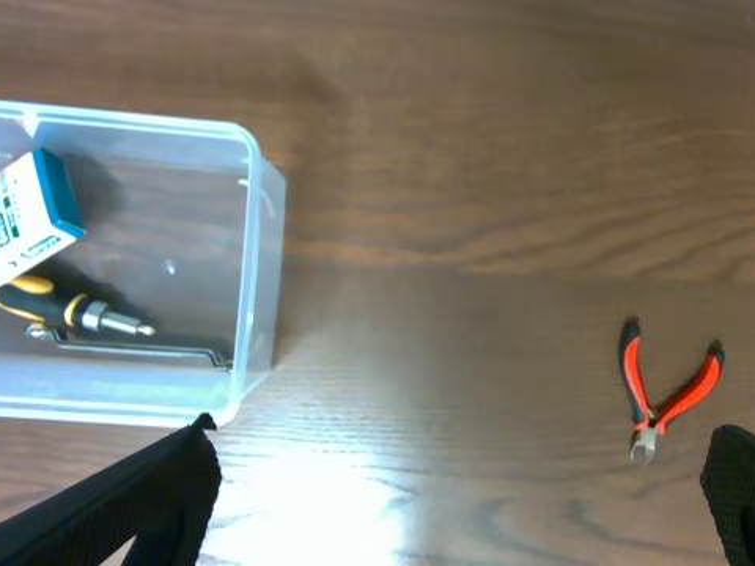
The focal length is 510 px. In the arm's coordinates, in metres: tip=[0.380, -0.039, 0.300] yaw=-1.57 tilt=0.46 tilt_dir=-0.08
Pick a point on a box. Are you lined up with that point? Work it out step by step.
Box: pixel (180, 187)
Going straight down, the gripper lands at: (442, 338)
Offset right in the picture ≈ -0.209 m
Offset up in the picture ≈ 0.117 m
Picture right, in the arm's axes = (cos(yaw), sin(yaw)) = (cos(-1.57), sin(-1.57)) = (0.001, -1.000)
Picture up, in the arm's axes = (-sin(yaw), cos(yaw)) = (1.000, 0.001)
Move = offset right × picture right + offset up × picture up = -0.209 × (0.001, -1.000) + 0.117 × (1.000, 0.001) = (0.117, 0.209) m
Goal = tip + move = (0.380, -0.039) + (0.117, 0.209) = (0.497, 0.170) m
Length of the move = √(0.117² + 0.209²) = 0.240 m
Lined up (within 0.02 m)? 0.240 ≥ 0.02, so no
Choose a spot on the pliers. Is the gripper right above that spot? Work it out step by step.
Pliers: pixel (647, 423)
Going straight down, the gripper lands at: (442, 338)
Offset right in the picture ≈ 0.163 m
Offset up in the picture ≈ -0.068 m
Picture right, in the arm's axes = (cos(yaw), sin(yaw)) = (cos(-1.57), sin(-1.57)) = (0.001, -1.000)
Picture up, in the arm's axes = (-sin(yaw), cos(yaw)) = (1.000, 0.001)
Move = offset right × picture right + offset up × picture up = 0.163 × (0.001, -1.000) + (-0.068) × (1.000, 0.001) = (-0.068, -0.163) m
Goal = tip + move = (0.380, -0.039) + (-0.068, -0.163) = (0.312, -0.202) m
Length of the move = √((-0.068)² + (-0.163)²) = 0.177 m
Lined up (within 0.02 m)? 0.177 ≥ 0.02, so no
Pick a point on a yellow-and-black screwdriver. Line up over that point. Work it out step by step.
Yellow-and-black screwdriver: pixel (29, 297)
Going straight down, the gripper lands at: (442, 338)
Offset right in the picture ≈ -0.303 m
Offset up in the picture ≈ 0.030 m
Picture right, in the arm's axes = (cos(yaw), sin(yaw)) = (cos(-1.57), sin(-1.57)) = (0.001, -1.000)
Picture up, in the arm's axes = (-sin(yaw), cos(yaw)) = (1.000, 0.001)
Move = offset right × picture right + offset up × picture up = -0.303 × (0.001, -1.000) + 0.030 × (1.000, 0.001) = (0.030, 0.303) m
Goal = tip + move = (0.380, -0.039) + (0.030, 0.303) = (0.410, 0.264) m
Length of the move = √(0.030² + 0.303²) = 0.304 m
Lined up before the move (within 0.02 m)? 0.304 ≥ 0.02, so no
